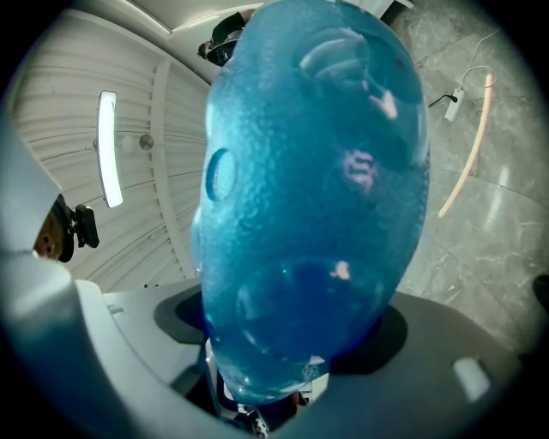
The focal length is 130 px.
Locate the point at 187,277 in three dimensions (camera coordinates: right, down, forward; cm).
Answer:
(-188.1, 137.2, 230.3)

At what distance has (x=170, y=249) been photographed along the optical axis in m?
1.939

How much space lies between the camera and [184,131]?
2.001m

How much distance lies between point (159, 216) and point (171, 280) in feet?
4.089

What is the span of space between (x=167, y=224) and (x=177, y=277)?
1.114 metres

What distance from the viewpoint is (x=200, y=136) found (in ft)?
8.301

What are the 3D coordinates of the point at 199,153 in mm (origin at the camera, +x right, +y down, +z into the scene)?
(-1770, -1398, 2624)

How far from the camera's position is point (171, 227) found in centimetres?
185.4

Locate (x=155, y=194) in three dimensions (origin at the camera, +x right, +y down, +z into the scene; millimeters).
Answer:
(-1870, -304, 1592)

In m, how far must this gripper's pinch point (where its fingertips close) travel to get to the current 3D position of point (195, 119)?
3.462

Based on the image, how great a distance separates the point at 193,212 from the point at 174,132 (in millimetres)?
1701

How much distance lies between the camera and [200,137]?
8.308 ft

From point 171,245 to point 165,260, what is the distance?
28.1 centimetres

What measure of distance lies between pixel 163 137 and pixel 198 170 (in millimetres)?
1223

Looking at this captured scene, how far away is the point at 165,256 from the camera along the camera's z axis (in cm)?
180.5

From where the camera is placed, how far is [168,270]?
1.856 metres

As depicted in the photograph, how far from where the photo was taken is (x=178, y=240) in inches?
78.20

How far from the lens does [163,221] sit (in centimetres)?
179.3

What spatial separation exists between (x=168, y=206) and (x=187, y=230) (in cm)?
89.9
